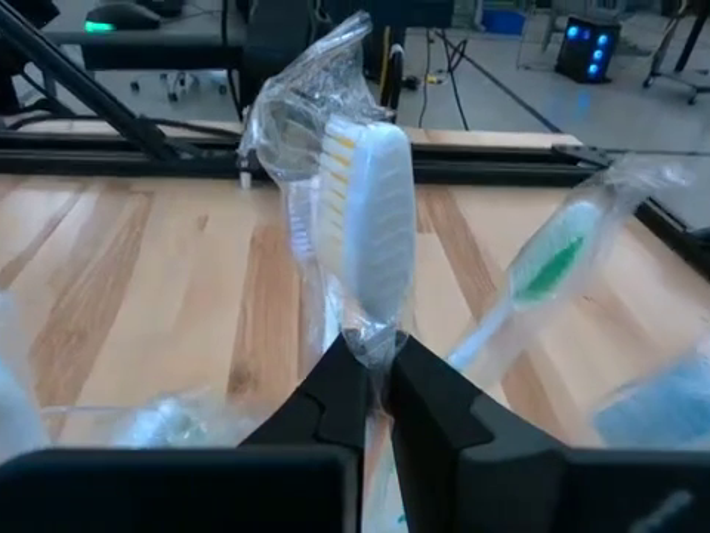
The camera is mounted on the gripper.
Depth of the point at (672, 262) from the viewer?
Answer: The point at (672, 262) sits about 45 centimetres away.
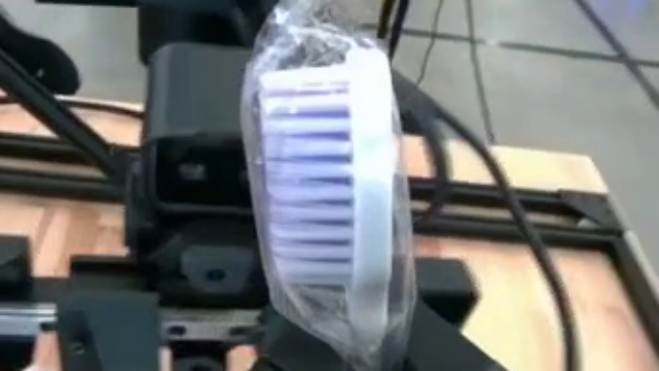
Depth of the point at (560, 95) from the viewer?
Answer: The point at (560, 95) sits about 278 centimetres away.
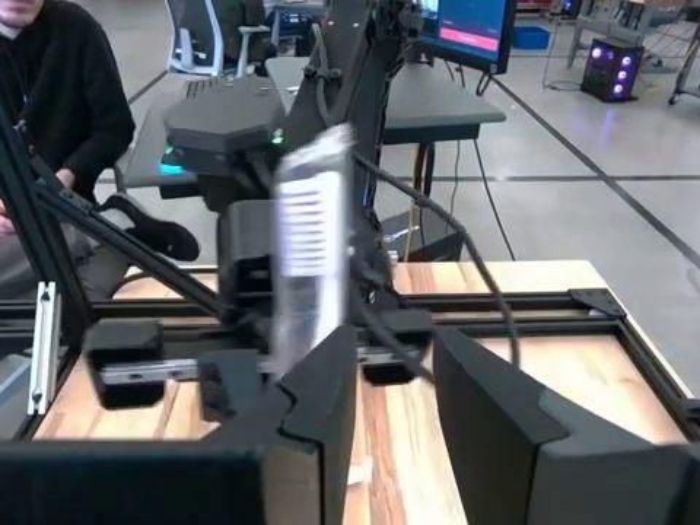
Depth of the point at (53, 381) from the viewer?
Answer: The point at (53, 381) sits about 55 centimetres away.
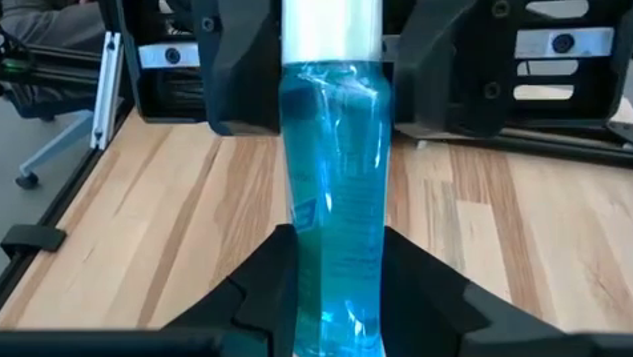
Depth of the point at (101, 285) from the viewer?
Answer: The point at (101, 285) sits about 42 centimetres away.
